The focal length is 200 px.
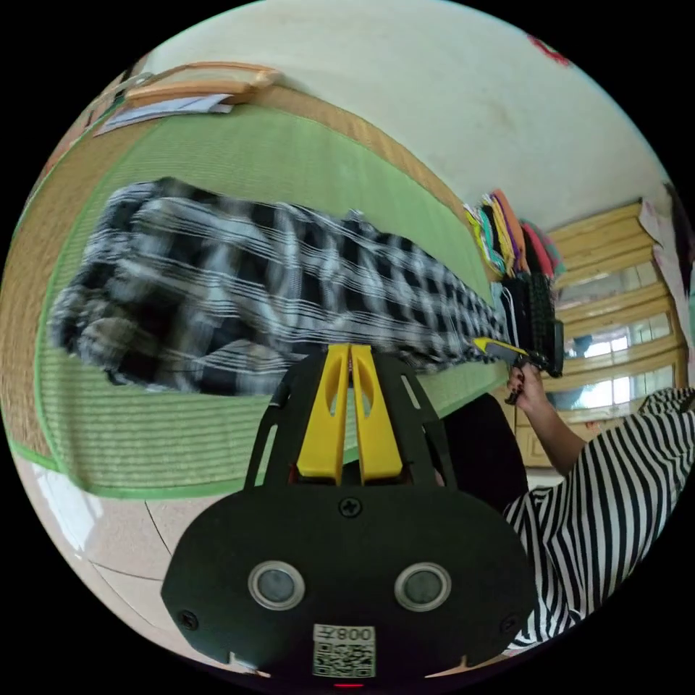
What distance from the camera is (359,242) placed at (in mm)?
352

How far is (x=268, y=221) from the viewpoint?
250 mm

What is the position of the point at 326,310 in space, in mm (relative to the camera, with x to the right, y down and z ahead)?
(-35, -64, 292)

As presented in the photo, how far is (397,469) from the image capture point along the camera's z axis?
6.2cm

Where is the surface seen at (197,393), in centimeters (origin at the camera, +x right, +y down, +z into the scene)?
(-17.0, 4.3, 18.7)

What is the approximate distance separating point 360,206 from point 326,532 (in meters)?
0.523

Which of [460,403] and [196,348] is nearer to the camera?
[196,348]

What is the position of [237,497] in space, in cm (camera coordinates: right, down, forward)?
(-3.4, 4.2, 4.6)

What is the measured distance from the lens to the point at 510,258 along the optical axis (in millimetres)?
839

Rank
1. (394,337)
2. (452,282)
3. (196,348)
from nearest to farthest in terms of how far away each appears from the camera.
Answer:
(196,348) < (394,337) < (452,282)

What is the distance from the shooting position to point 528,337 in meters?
0.741

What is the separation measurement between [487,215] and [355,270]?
1.106m

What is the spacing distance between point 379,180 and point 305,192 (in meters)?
0.298

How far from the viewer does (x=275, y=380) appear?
23.8 cm

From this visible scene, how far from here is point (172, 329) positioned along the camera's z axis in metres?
0.172

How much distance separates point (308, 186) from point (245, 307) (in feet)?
0.982

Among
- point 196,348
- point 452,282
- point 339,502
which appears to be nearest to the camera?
point 339,502

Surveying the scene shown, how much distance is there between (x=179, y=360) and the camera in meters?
0.176

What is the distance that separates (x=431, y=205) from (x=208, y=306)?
821 mm

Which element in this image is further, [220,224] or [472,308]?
[472,308]

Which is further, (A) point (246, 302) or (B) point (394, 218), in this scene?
(B) point (394, 218)

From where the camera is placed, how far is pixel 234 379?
8.30 inches

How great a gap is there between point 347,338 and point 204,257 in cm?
22.5
